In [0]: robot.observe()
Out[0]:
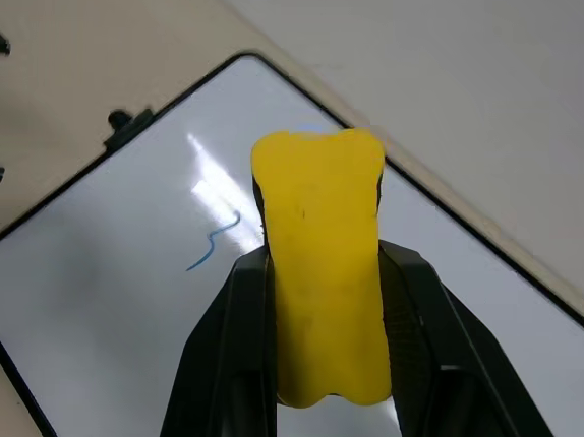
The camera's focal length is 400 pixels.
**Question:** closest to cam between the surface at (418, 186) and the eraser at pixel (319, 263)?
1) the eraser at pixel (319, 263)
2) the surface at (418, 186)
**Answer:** 1)

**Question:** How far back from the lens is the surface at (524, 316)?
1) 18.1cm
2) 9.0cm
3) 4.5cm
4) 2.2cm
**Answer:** 1)

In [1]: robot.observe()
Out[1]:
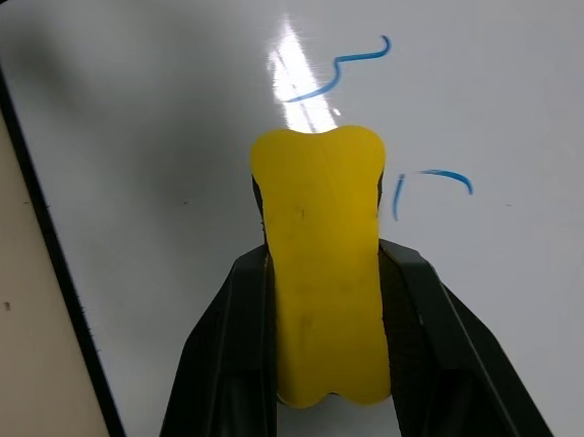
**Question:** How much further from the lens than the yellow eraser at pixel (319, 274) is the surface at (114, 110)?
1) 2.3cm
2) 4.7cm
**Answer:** 2)

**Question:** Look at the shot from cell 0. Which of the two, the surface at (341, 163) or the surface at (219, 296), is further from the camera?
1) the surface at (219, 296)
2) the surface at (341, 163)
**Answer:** 2)

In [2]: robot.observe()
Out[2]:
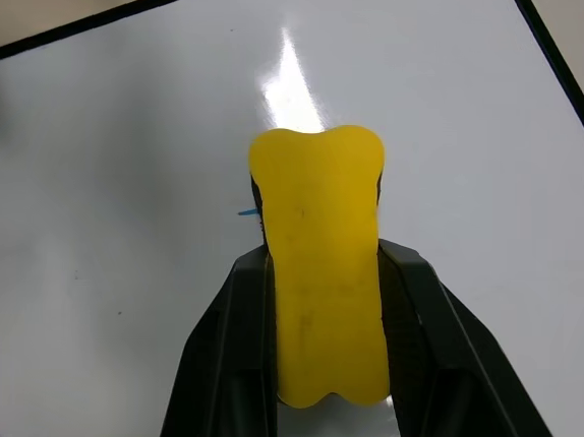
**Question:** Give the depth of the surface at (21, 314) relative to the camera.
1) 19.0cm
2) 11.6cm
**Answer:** 2)

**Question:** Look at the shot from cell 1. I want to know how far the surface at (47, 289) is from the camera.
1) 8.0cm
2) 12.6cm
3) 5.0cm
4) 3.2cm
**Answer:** 2)

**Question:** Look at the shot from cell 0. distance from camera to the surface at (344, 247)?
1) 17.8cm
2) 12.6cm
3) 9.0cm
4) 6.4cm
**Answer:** 3)

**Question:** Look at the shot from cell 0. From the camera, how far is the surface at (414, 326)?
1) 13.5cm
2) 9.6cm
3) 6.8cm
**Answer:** 3)

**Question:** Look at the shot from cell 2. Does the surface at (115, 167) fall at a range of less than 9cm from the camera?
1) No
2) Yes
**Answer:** 1)

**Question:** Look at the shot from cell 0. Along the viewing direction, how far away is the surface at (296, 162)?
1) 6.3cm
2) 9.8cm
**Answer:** 2)

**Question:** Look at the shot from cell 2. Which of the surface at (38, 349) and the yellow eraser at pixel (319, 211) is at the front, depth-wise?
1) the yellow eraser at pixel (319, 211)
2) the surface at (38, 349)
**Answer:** 1)

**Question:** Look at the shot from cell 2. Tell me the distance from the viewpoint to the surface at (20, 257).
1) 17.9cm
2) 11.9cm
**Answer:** 2)

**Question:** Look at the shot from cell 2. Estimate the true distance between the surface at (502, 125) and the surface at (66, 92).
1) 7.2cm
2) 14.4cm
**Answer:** 2)

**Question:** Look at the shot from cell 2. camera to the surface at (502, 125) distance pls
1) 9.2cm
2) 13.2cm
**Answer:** 2)

